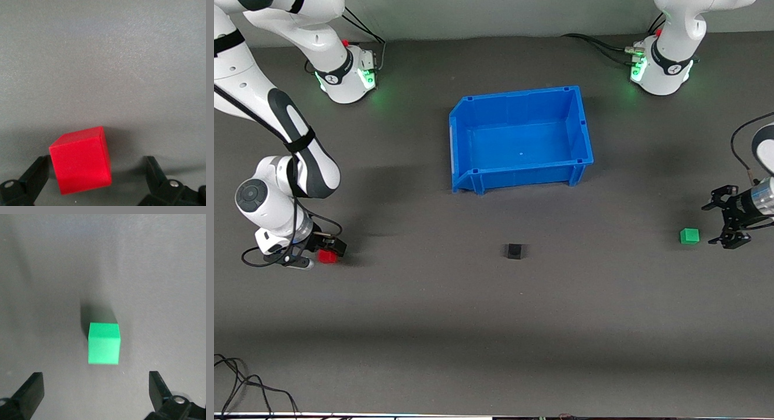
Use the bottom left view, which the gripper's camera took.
What would you say the width of the green cube near [103, 342] is (m)? Answer in a sentence.
The width of the green cube near [103, 342] is 0.035 m.

What is the distance between the camera and the green cube near [103, 342] (m)? Answer in a sentence.
The camera sees the green cube near [103, 342] at a depth of 0.194 m.

